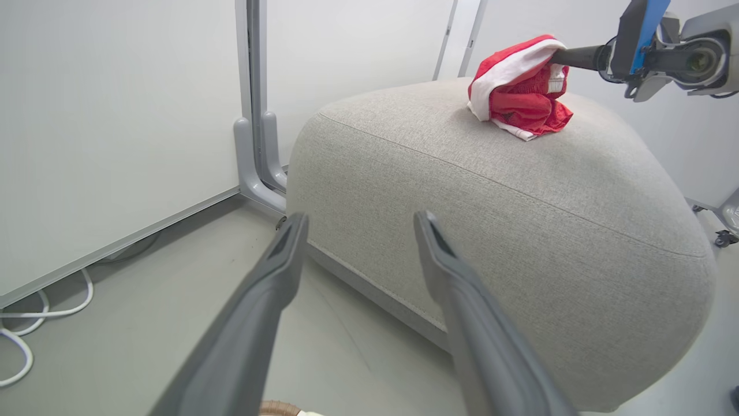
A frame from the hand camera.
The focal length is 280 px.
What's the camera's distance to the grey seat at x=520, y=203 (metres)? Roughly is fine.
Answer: 0.29 metres from the camera.
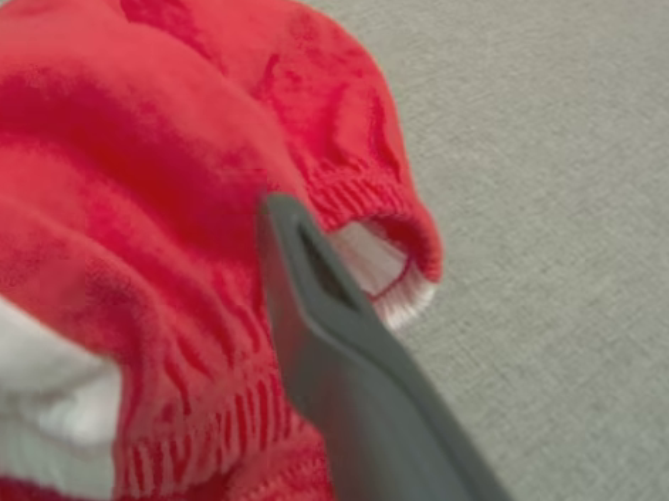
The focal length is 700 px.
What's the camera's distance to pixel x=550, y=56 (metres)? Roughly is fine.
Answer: 0.36 metres from the camera.
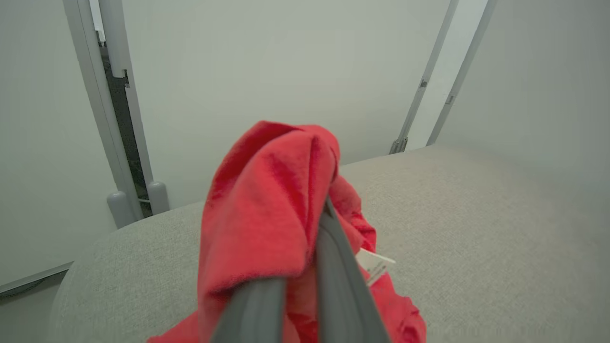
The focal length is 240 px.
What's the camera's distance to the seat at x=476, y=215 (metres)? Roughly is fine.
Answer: 0.40 metres from the camera.
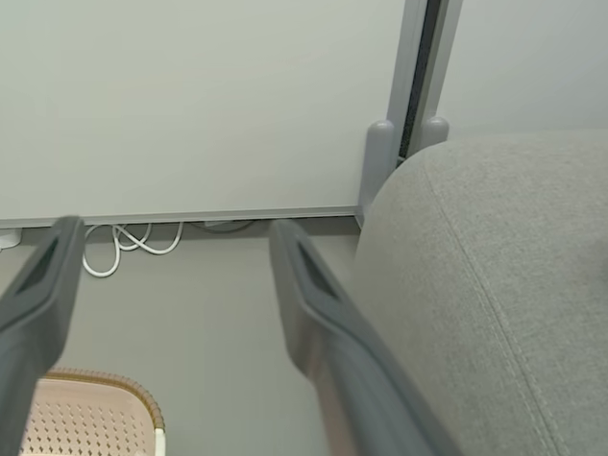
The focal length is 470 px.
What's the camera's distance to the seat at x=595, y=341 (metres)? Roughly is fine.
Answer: 0.30 metres from the camera.
